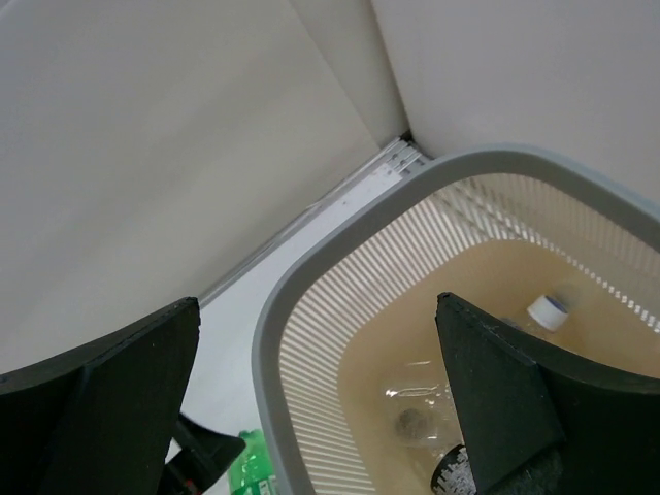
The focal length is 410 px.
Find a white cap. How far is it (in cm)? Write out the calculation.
Position in the image: (547, 311)
Edge pixels: (537, 323), (558, 302)
Apparent size = sqrt((558 - 537)^2 + (323 - 302)^2) = 30 px
Actual size ≈ 2.6 cm
Depth = focal length * actual size / apparent size = 410 * 2.6 / 30 = 35.5 cm
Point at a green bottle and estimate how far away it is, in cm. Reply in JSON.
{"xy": [251, 471], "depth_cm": 52.1}
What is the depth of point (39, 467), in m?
0.07
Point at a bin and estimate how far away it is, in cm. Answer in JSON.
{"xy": [491, 226], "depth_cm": 33.9}
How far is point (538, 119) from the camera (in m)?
0.44
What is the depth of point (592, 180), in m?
0.24
